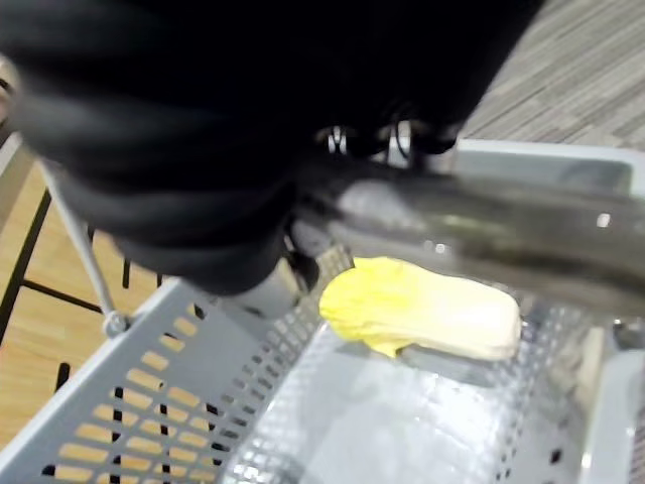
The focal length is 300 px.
Query: Ranking the napa cabbage at pixel (424, 313) and the spot at pixel (351, 385) by distance from the camera, which comes out farther? Answer in a sentence.
Result: Measured from the camera, the farther of the napa cabbage at pixel (424, 313) and the spot at pixel (351, 385) is the spot at pixel (351, 385).
Query: Of the two, the spot at pixel (259, 442) and the spot at pixel (441, 438), which one is farther back? Answer in a sentence.
Result: Comparing the spot at pixel (441, 438) and the spot at pixel (259, 442), the more distant object is the spot at pixel (259, 442).
Query: Judging by depth only, is the spot at pixel (253, 279) nearer to the viewer than the spot at pixel (562, 166)? Write 1 for yes and 0 for no.
Result: 1
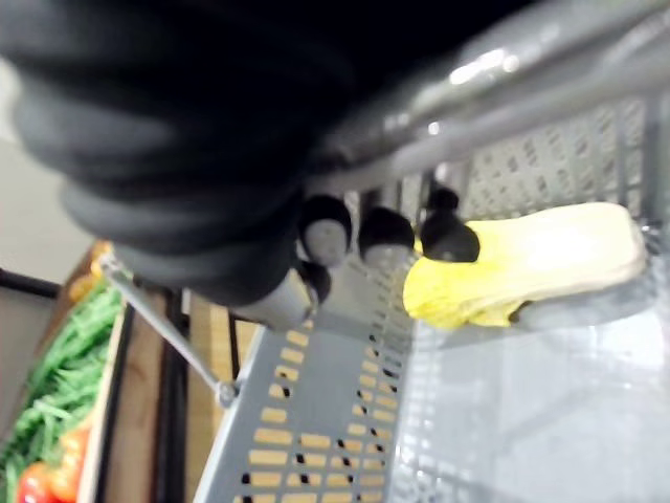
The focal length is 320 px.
Query: Ranking the spot at pixel (604, 155) and the spot at pixel (313, 139) by distance from the camera, which comes out farther? Answer in a sentence.
Result: Measured from the camera, the farther of the spot at pixel (604, 155) and the spot at pixel (313, 139) is the spot at pixel (604, 155).
Query: Of the two, the spot at pixel (473, 454) and the spot at pixel (99, 58), which one is farther back? Answer in a sentence.
Result: Comparing the spot at pixel (99, 58) and the spot at pixel (473, 454), the more distant object is the spot at pixel (473, 454).
Query: Judging by depth only, is the spot at pixel (354, 152) nearer to the viewer than the spot at pixel (262, 367)? Write 1 for yes and 0 for no.
Result: 1
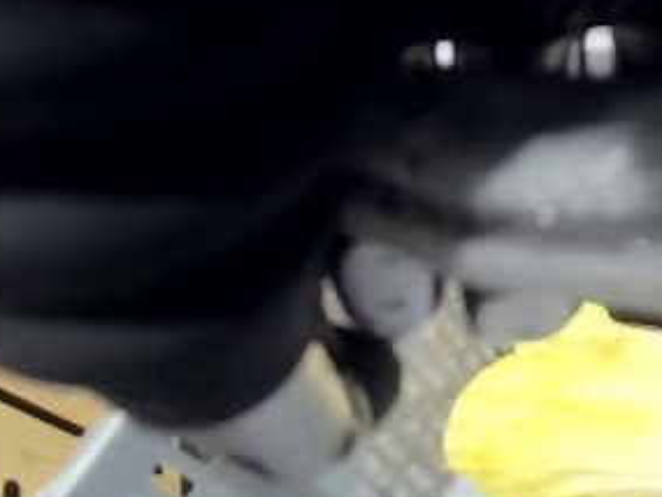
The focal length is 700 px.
Query: Ranking the spot at pixel (428, 268) and the spot at pixel (133, 447) by distance from the camera, which comes out farther? Answer in a sentence.
Result: Measured from the camera, the farther of the spot at pixel (428, 268) and the spot at pixel (133, 447) is the spot at pixel (133, 447).
